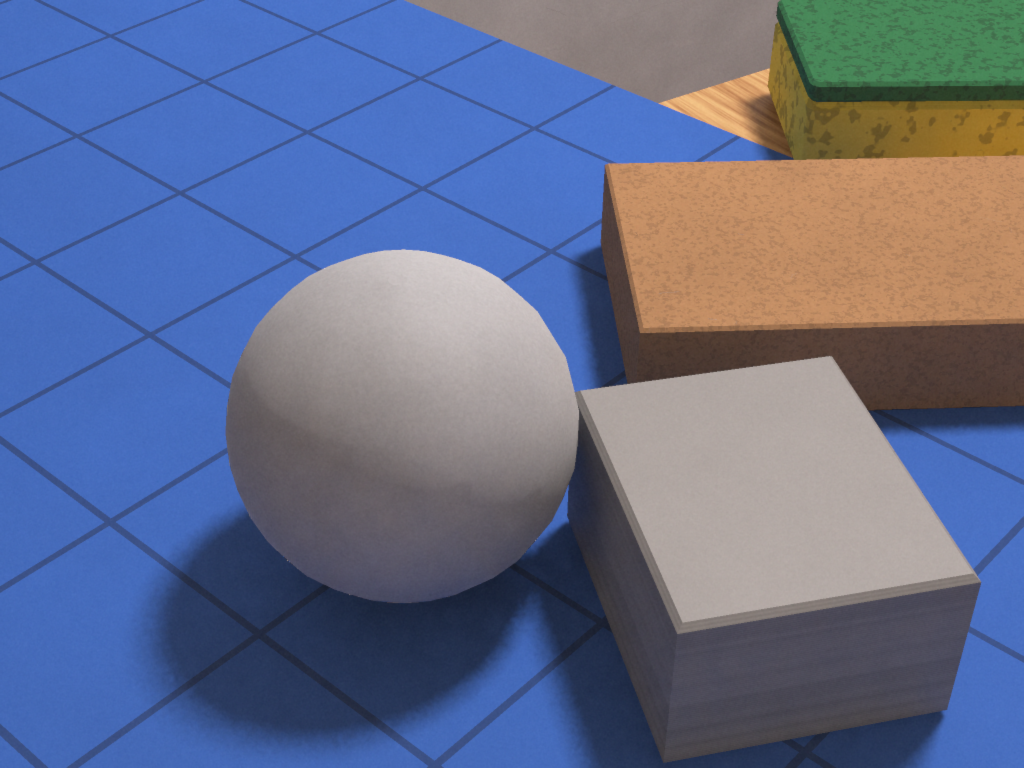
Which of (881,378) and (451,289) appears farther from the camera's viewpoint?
(881,378)

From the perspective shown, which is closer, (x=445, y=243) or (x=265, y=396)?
(x=265, y=396)

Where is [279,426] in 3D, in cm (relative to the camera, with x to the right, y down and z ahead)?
(-4.0, 0.7, 27.5)

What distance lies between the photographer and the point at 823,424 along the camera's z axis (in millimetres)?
301

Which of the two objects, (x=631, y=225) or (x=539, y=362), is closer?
(x=539, y=362)

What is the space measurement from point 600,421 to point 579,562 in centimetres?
3.5

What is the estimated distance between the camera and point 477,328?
277 mm

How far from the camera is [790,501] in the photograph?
0.28 metres

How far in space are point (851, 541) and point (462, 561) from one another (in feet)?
0.22

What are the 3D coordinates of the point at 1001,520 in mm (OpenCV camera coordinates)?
(103, 29, 332)

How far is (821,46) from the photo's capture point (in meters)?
0.44

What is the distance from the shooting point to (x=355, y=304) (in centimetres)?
27.7

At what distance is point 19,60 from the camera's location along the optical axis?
0.49 metres

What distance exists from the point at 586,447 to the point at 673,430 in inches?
0.68

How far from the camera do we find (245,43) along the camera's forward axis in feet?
1.66

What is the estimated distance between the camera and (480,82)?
19.16 inches

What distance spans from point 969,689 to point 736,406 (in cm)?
6.8
